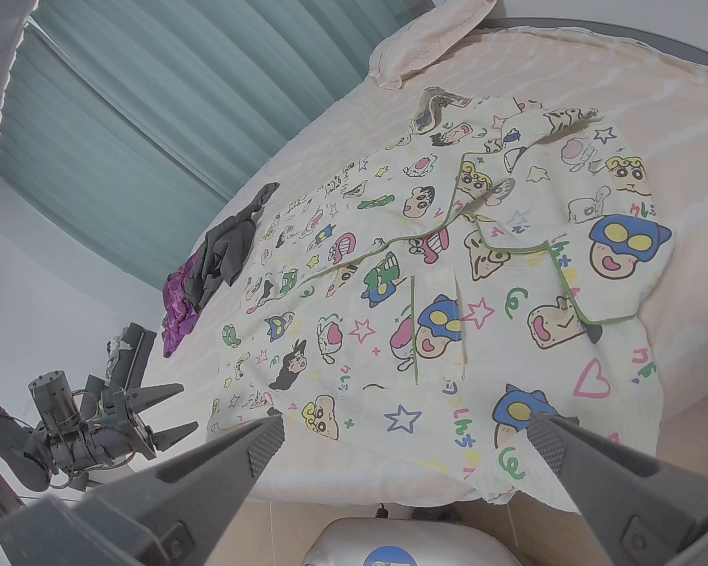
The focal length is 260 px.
Q: Taking depth into account, what's the distance between point column 475, row 219 and point column 419, row 269 (inches)? Reply in plain English.
A: In the real scene, point column 475, row 219 and point column 419, row 269 are separated by 2.5 inches, point to point.
Q: Taking depth into account, what's the distance between point column 562, row 500 and point column 262, row 173 (inches)? Reply in plain English.
A: In the real scene, point column 562, row 500 and point column 262, row 173 are separated by 56.7 inches, point to point.
Q: Taking depth into account, what's the distance between point column 250, row 236 and point column 390, row 433 (inches)? Reply in plain English.
A: In the real scene, point column 250, row 236 and point column 390, row 433 are separated by 24.6 inches, point to point.
